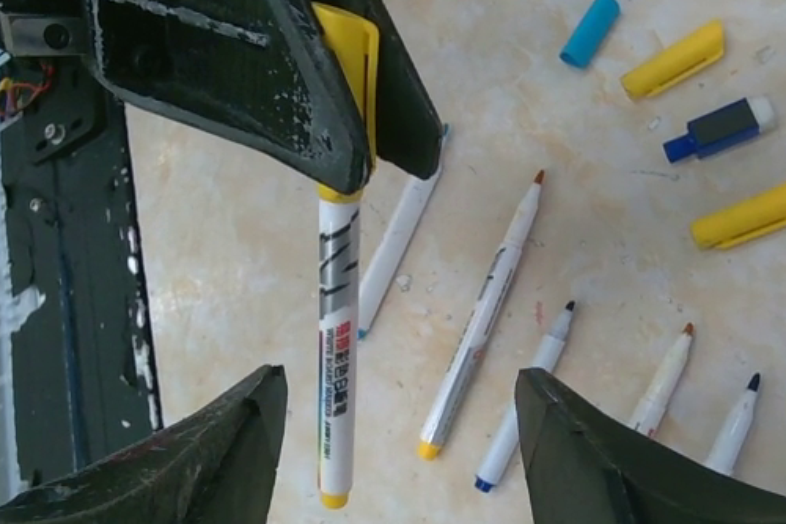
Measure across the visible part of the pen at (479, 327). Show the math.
Real span ≈ 13.4 cm
Endpoints: (424, 459), (543, 176)
Span in pixels = √((543 − 424)² + (459 − 176)²) = 307 px
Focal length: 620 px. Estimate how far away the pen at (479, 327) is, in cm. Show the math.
Depth = focal length × real span ÷ span in pixels = 620 × 13.4 ÷ 307 = 27.1 cm
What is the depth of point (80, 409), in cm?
37.2
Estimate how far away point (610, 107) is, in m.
0.265
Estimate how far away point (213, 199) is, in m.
0.357
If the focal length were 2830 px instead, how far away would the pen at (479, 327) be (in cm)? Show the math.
Depth = focal length × real span ÷ span in pixels = 2830 × 13.4 ÷ 307 = 123.5 cm
